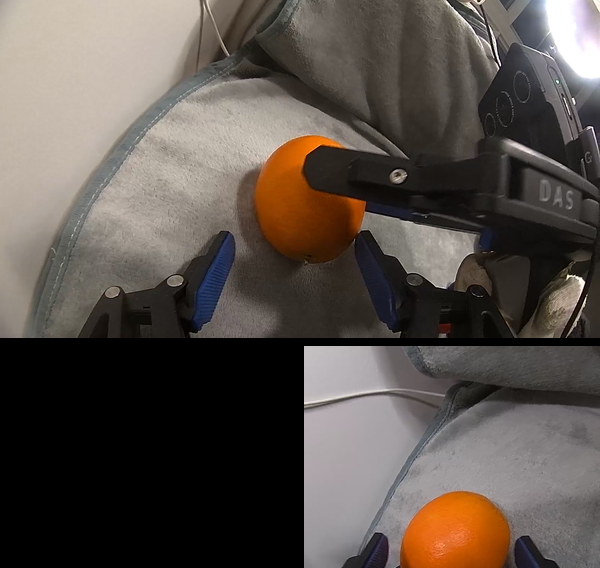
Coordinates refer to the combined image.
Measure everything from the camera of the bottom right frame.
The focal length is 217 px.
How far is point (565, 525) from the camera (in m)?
0.12
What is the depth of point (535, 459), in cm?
15.1
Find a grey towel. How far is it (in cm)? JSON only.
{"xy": [589, 506], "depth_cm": 11.7}
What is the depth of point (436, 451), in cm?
21.3
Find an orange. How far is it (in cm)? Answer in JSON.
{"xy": [455, 548], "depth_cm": 10.3}
